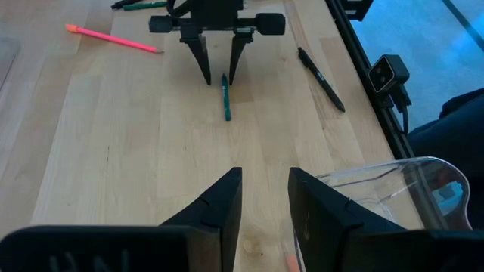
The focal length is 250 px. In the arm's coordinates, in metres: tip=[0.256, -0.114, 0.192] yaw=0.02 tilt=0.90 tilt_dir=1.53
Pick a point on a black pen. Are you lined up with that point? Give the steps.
Black pen: pixel (305, 59)
Going straight down, the gripper lands at: (239, 246)
Error right in the picture ≈ 0.110 m
Error up in the picture ≈ 0.300 m
Picture right, in the arm's axes = (cos(yaw), sin(yaw)) = (cos(0.02), sin(0.02)) = (1.000, 0.020)
Picture up, in the arm's axes = (-sin(yaw), cos(yaw)) = (-0.020, 1.000)
Move = error right × picture right + error up × picture up = 0.110 × (1.000, 0.020) + 0.300 × (-0.020, 1.000) = (0.104, 0.302) m
Target = tip + move = (0.256, -0.114) + (0.104, 0.302) = (0.360, 0.188) m
Distance to move = √(0.104² + 0.302²) = 0.319 m
Lined up (within 0.02 m)? 0.319 ≥ 0.02, so no
